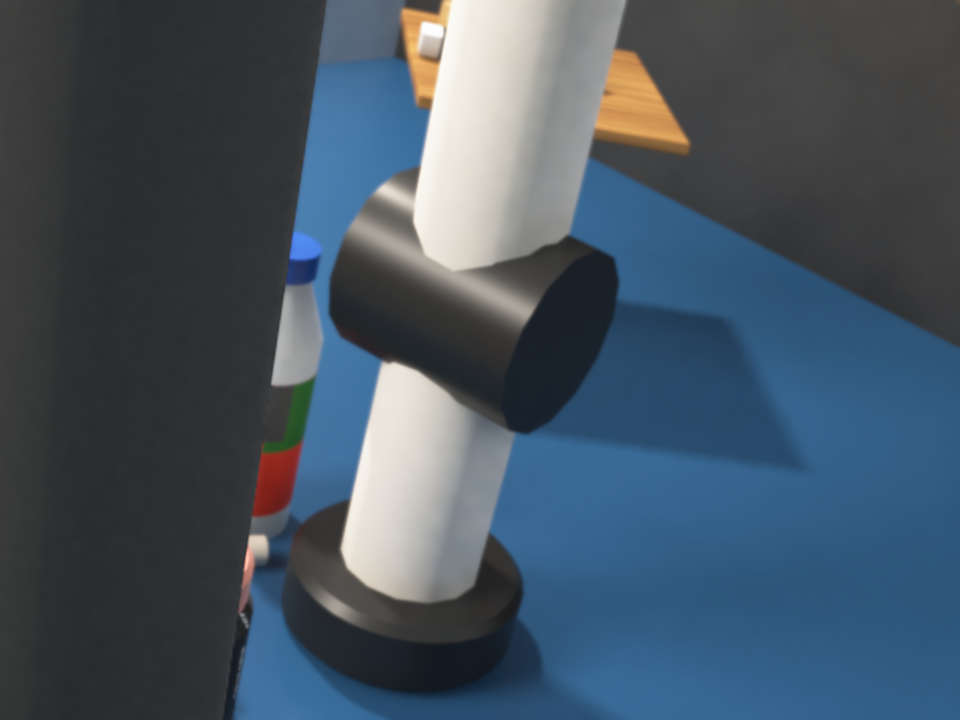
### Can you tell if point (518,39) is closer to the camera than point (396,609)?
Yes

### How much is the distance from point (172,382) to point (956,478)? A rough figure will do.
82 cm

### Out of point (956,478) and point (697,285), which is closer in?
Point (956,478)

